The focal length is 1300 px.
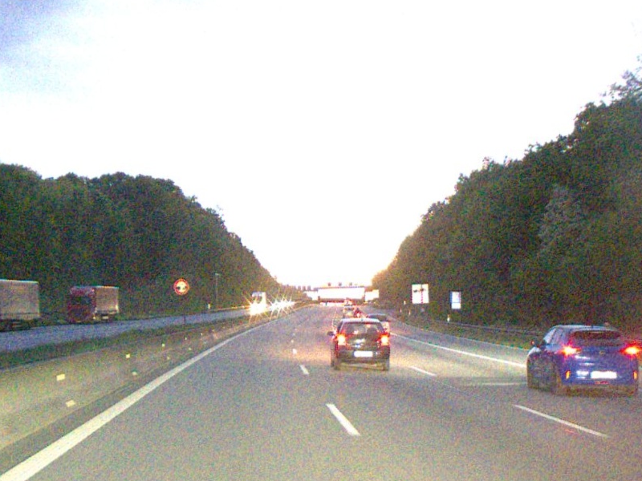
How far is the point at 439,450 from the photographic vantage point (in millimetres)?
15232

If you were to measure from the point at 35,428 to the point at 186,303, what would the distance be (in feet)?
165

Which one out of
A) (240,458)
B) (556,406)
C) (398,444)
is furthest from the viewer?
(556,406)

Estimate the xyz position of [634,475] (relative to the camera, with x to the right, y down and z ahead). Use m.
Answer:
(3.16, 2.27, 13.09)

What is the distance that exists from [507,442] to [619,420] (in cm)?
437

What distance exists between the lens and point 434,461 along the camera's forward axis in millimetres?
14158

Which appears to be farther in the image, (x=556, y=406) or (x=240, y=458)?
(x=556, y=406)

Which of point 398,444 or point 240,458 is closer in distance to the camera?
point 240,458

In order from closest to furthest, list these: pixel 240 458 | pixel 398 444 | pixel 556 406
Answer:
1. pixel 240 458
2. pixel 398 444
3. pixel 556 406

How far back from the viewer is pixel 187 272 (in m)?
66.9

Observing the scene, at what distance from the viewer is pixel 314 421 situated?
19.3 meters

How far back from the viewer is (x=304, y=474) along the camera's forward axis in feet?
41.9

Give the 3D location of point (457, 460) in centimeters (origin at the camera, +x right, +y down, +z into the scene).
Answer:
(151, 232, 1422)

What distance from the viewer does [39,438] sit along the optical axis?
1594cm

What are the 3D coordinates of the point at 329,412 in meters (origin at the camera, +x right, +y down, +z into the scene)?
(0.14, 2.69, 21.13)

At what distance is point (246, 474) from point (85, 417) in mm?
7013

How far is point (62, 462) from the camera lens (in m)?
13.4

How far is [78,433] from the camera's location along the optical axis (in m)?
16.8

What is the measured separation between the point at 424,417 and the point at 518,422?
5.36ft

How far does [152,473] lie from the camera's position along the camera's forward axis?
41.8 ft

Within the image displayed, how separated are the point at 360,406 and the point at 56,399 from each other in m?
5.87

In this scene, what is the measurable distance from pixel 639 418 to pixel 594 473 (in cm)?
760
